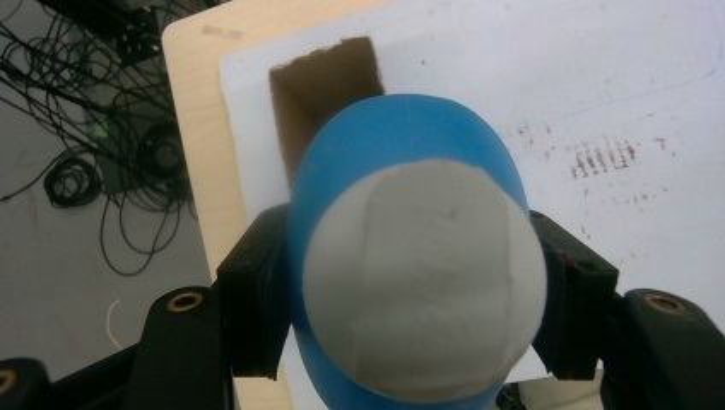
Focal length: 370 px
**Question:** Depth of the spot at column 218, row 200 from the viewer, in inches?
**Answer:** Its depth is about 21.2 inches.

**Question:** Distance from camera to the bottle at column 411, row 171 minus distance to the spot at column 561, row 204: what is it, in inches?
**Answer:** Estimated -14.8 inches.

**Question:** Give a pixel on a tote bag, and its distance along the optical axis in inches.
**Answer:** I don't see any tote bag in this image.

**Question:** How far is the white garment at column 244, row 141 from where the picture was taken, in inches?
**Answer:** I'd need a view that shows the white garment, and this one doesn't.

